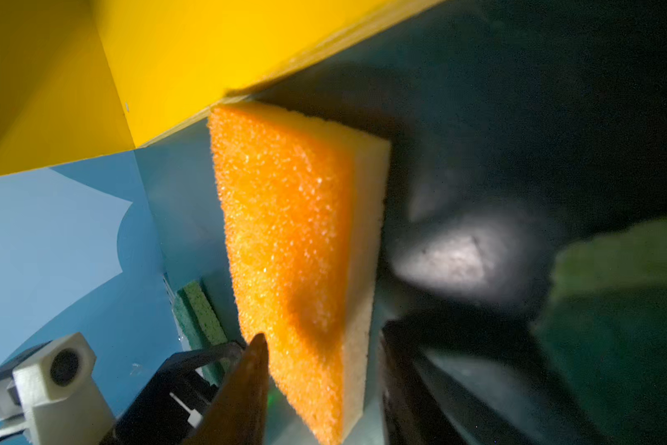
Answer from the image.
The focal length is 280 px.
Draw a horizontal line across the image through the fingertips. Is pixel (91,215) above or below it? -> Pixel (91,215) appears above the fingertips in the image.
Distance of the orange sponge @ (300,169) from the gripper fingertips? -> The orange sponge @ (300,169) lies roughly 2.4 in from the fingertips.
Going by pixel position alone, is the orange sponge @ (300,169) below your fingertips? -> No.
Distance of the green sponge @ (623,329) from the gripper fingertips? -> The green sponge @ (623,329) lies roughly 3.0 in from the fingertips.
